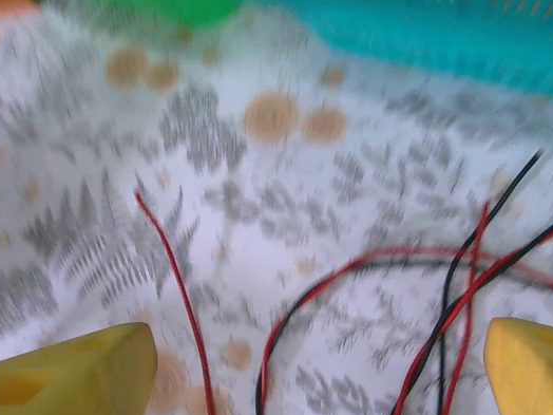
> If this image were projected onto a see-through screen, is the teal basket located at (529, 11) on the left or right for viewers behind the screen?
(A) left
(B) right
A
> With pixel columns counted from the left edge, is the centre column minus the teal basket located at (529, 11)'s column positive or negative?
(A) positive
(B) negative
B
